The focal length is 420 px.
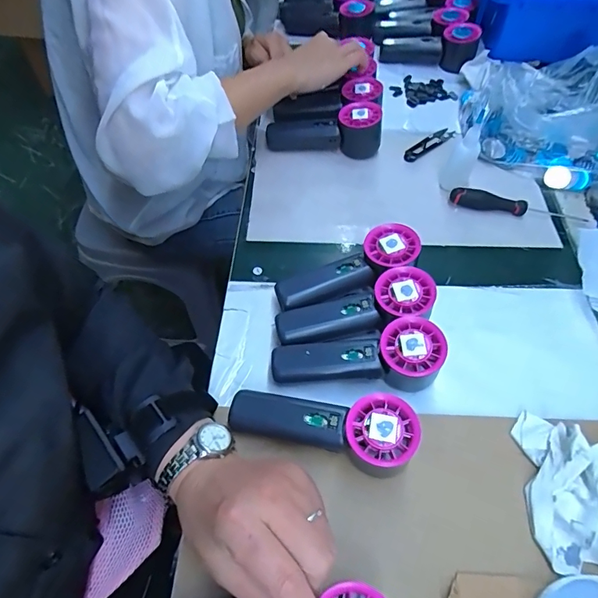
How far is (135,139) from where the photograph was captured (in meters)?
0.43

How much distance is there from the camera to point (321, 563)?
0.24 meters

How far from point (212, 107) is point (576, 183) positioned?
46.9 centimetres

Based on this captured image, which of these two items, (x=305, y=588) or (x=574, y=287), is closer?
(x=305, y=588)

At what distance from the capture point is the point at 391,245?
43.0 centimetres

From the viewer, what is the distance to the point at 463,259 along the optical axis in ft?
1.61

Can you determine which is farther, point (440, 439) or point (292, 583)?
point (440, 439)

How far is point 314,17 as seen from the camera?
2.523 ft

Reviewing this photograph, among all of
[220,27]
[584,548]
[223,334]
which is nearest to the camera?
[584,548]

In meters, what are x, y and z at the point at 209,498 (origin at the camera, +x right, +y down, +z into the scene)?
(-0.060, 0.133, 0.278)

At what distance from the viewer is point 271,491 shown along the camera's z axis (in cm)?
26.8

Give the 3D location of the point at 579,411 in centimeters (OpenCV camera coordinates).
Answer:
(25.7, 10.3, 38.2)

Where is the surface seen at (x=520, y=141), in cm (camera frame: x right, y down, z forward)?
(31.4, -22.3, 59.2)

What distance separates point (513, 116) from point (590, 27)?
31.7 centimetres

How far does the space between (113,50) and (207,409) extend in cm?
35.5

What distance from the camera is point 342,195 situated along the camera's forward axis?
55.3cm

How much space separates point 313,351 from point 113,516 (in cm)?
23.0

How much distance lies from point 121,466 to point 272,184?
1.259 feet

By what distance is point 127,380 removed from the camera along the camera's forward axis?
349 mm

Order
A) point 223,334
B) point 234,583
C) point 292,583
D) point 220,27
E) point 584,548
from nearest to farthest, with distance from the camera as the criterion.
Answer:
point 292,583, point 234,583, point 584,548, point 223,334, point 220,27

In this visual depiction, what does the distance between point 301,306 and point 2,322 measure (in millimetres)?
257

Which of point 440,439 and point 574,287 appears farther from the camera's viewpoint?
point 574,287

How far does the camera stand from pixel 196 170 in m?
0.46
